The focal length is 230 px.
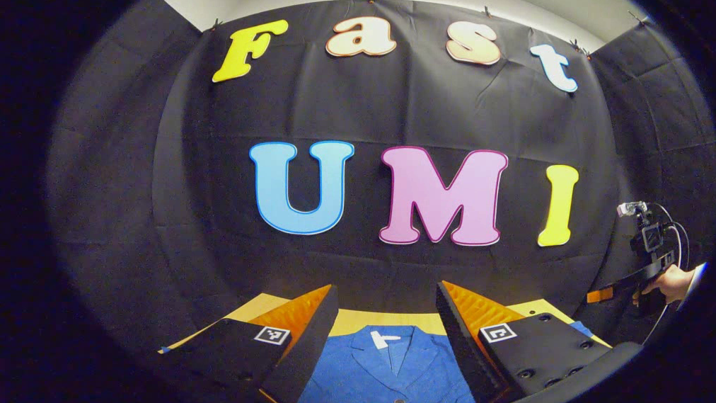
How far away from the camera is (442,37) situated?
1.745 feet

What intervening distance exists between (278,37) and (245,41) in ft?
0.580

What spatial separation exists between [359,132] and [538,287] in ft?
2.982

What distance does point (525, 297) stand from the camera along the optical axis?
60.6 centimetres

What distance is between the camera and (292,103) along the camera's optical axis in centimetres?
62.8

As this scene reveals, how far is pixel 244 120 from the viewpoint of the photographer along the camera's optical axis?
2.154 feet

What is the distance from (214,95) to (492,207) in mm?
1082

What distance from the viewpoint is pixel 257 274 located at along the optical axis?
728 mm

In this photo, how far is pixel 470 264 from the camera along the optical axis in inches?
24.90

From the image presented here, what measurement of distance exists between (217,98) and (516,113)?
1.055 meters

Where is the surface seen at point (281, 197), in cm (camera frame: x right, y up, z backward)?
(-23.5, 1.2, -66.9)

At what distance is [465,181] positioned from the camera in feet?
1.929

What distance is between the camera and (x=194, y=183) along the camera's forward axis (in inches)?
27.90

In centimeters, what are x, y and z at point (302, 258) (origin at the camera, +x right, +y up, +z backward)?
(-18.0, -20.6, -69.1)

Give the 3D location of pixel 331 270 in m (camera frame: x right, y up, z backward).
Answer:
(-0.087, -0.246, -0.684)

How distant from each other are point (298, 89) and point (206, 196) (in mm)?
539

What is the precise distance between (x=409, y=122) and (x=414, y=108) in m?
0.051

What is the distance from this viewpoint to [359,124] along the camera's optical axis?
2.022ft
